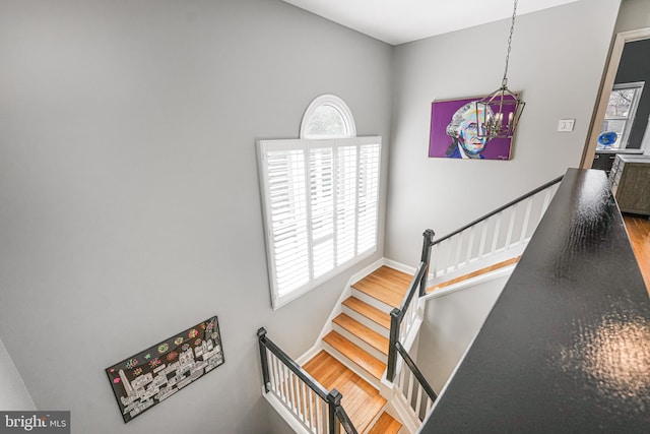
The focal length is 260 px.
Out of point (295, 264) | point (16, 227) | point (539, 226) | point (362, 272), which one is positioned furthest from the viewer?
point (362, 272)

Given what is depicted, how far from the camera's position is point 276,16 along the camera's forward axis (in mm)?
2158

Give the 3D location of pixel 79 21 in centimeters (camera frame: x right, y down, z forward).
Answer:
(-125, -100, 135)

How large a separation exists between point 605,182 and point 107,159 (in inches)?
95.3

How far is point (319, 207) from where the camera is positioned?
2.80m

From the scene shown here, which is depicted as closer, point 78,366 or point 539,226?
point 539,226

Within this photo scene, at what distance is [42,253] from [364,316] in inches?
115

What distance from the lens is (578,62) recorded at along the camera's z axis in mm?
2395

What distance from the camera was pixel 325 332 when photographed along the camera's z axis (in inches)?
132

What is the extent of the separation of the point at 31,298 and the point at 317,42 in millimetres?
2776

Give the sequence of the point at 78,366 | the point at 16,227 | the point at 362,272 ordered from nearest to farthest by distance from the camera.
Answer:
the point at 16,227 → the point at 78,366 → the point at 362,272

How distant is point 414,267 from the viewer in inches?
155

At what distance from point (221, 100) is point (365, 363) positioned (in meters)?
2.96

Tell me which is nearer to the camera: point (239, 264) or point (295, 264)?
point (239, 264)

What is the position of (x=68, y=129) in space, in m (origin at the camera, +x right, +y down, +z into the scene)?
(-1.34, -0.46, 1.38)

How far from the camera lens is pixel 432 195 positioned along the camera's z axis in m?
3.55

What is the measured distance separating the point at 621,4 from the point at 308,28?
8.74 feet

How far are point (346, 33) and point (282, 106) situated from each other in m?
1.22

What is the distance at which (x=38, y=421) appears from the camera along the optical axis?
4.77ft

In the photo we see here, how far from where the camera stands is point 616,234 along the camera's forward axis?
579 mm

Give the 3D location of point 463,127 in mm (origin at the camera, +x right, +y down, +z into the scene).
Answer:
(1613, -1040, 3082)

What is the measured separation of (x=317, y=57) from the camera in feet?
8.30

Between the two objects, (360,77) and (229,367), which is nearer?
(229,367)
